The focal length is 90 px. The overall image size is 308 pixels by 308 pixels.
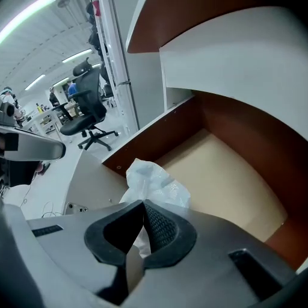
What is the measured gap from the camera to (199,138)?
0.726 ft

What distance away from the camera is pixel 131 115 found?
532 millimetres

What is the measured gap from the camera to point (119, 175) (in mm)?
235

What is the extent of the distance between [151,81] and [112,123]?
1582 millimetres

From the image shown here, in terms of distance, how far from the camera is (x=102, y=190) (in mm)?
156

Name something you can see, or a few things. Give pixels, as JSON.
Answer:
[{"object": "open drawer", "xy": [231, 180]}]

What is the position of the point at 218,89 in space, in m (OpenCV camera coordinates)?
(0.064, -0.062, 0.068)

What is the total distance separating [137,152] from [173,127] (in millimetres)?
101

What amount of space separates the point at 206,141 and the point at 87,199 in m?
0.27

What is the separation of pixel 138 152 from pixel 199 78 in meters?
0.18

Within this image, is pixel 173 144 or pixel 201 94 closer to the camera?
pixel 201 94

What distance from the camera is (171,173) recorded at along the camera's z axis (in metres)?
0.21

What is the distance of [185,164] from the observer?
201mm

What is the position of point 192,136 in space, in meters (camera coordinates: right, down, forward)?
(0.104, -0.045, 0.232)

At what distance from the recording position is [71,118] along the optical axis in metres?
0.94

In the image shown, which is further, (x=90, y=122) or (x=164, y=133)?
(x=90, y=122)

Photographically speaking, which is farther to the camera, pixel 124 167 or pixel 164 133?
pixel 124 167

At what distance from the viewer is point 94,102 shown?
0.83 meters
